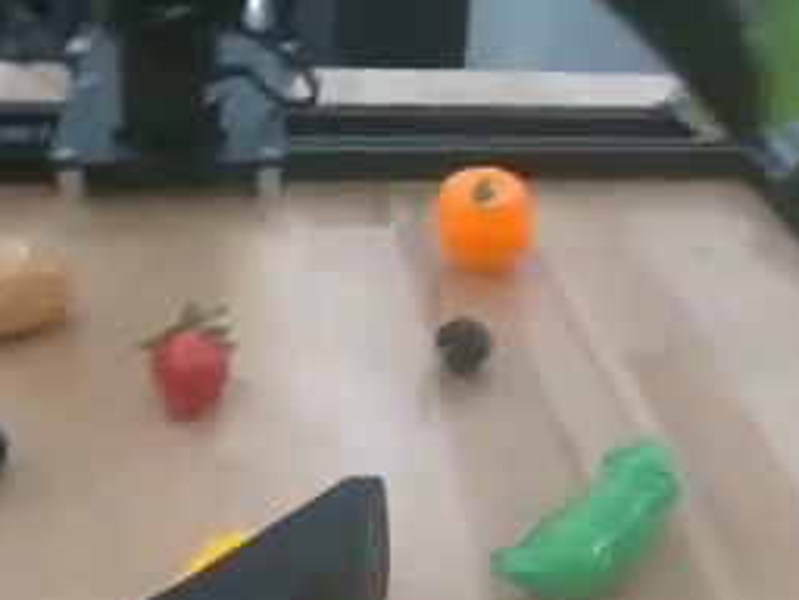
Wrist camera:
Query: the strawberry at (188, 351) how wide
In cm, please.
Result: about 3.1 cm
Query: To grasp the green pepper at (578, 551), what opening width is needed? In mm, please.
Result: about 30 mm
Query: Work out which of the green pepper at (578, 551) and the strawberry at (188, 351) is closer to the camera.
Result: the green pepper
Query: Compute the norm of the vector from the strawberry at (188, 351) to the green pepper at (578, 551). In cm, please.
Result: about 18.5 cm
